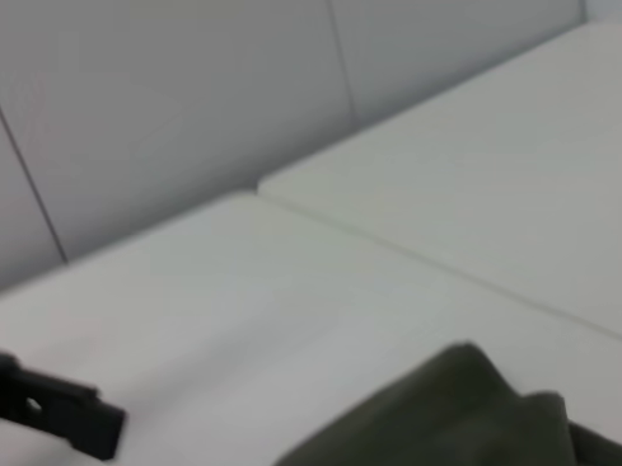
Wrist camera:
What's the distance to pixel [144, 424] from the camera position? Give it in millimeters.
527 mm
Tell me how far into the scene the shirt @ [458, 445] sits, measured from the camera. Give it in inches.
17.1 in
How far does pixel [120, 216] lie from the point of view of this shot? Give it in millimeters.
873 mm
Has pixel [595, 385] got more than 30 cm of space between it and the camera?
Yes
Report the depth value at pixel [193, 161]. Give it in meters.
0.902 m
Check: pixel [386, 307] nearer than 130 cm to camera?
Yes
